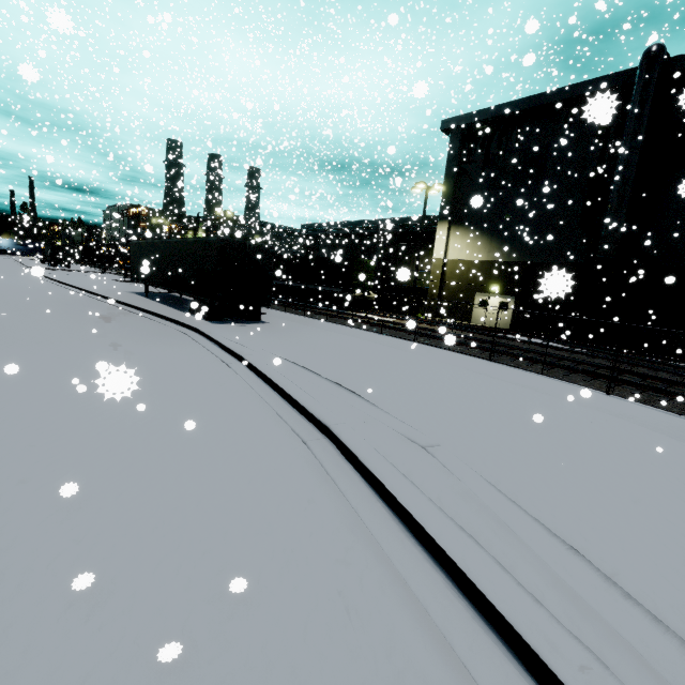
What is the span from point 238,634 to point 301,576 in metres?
0.68

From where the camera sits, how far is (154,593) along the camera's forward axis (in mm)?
2791

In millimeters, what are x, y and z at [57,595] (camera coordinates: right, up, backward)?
(-2240, -1988, -2689)

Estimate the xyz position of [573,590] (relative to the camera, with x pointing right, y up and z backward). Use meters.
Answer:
(1.95, -2.10, -2.90)

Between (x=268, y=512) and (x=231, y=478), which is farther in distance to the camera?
(x=231, y=478)

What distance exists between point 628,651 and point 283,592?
258cm

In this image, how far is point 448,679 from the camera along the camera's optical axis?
238 centimetres

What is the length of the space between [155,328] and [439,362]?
11.3 meters

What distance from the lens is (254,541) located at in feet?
11.3

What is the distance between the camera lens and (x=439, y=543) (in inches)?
128

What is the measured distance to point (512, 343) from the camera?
59.5 ft

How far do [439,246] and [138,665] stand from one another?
29.9 metres

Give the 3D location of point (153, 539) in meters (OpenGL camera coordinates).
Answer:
(-1.83, -1.91, -3.32)

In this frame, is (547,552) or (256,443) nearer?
(547,552)

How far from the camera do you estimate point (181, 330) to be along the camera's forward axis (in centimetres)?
1380

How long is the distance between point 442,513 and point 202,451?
339cm

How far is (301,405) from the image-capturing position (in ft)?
21.7

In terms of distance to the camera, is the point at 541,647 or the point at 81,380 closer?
the point at 541,647

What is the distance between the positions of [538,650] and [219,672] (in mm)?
2177

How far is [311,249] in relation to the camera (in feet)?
183

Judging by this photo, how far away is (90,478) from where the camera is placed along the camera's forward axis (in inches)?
164

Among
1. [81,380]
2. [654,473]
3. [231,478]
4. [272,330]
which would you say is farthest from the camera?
[272,330]

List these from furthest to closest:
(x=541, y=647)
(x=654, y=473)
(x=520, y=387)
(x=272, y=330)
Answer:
(x=272, y=330) → (x=520, y=387) → (x=654, y=473) → (x=541, y=647)
